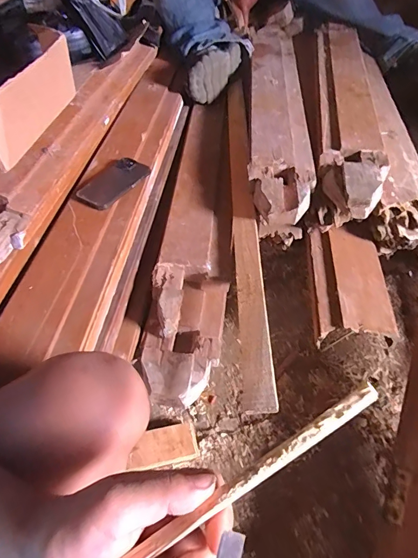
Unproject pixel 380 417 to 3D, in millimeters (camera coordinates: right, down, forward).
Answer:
(344, 278, 769)

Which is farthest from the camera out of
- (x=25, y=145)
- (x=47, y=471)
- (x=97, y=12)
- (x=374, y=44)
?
(x=374, y=44)

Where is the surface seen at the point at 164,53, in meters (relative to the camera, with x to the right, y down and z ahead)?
(-0.162, -0.805, 1.256)

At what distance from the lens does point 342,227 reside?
0.81 m

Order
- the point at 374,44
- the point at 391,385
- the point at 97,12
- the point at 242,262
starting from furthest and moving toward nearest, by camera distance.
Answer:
the point at 374,44 > the point at 391,385 > the point at 97,12 > the point at 242,262

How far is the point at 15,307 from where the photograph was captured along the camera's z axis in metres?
0.52

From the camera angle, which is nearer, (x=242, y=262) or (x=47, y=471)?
(x=47, y=471)

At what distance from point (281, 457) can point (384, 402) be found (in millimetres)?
668

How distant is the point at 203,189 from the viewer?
791 millimetres

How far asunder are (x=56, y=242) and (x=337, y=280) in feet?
1.73

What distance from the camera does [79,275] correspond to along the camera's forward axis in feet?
1.82

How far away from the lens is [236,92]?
3.595 ft

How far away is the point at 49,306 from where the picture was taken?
51.9 centimetres

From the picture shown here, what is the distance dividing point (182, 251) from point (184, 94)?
595 mm

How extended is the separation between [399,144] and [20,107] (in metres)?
0.83

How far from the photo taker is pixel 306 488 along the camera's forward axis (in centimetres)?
71.1

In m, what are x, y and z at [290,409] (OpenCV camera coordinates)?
(0.166, 0.268, 0.776)

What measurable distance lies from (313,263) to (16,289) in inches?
21.90

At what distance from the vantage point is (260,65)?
1055mm

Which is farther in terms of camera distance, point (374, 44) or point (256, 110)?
point (374, 44)

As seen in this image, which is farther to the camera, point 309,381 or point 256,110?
point 256,110

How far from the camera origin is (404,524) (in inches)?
22.30

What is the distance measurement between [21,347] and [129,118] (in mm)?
661
